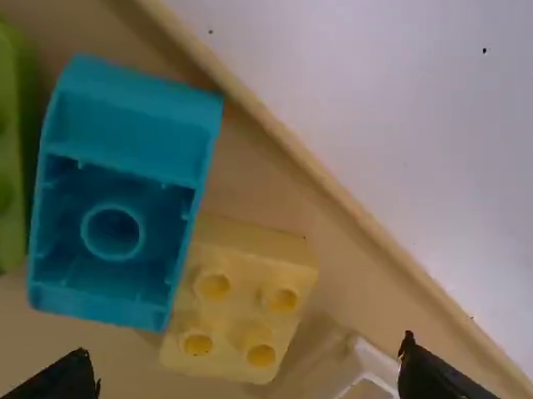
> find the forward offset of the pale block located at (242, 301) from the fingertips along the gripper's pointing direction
8 mm more.
